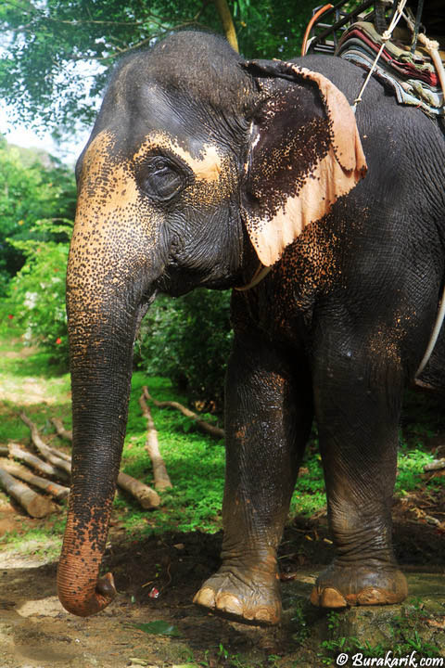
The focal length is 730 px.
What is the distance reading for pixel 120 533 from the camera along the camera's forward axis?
16.3 ft

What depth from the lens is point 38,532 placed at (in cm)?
528

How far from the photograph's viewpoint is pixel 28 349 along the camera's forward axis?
48.5ft

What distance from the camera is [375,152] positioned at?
2613mm

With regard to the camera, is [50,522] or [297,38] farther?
[297,38]

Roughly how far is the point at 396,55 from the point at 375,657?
234cm

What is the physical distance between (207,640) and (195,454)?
3.84 metres

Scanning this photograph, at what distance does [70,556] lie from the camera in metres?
2.22

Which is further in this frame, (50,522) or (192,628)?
(50,522)

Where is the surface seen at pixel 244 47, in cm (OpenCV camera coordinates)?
(26, -335, 852)

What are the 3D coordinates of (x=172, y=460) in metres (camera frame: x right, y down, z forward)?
(-0.47, 1.20, 6.87)

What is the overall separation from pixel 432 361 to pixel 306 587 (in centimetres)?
139

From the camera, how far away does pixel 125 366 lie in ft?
7.49

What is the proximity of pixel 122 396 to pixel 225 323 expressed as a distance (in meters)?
5.55

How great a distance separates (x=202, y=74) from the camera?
2.55 m

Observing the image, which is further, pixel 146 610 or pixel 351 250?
pixel 146 610

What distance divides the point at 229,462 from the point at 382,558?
793 mm

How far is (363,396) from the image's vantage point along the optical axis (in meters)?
2.74

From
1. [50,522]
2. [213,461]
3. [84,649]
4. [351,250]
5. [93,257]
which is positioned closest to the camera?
[93,257]

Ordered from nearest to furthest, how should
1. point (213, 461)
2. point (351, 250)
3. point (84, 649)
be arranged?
point (351, 250) → point (84, 649) → point (213, 461)

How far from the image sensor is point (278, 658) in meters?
2.96

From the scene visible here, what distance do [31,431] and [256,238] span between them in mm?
6309

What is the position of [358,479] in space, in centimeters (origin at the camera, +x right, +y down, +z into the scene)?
(53, 56, 283)
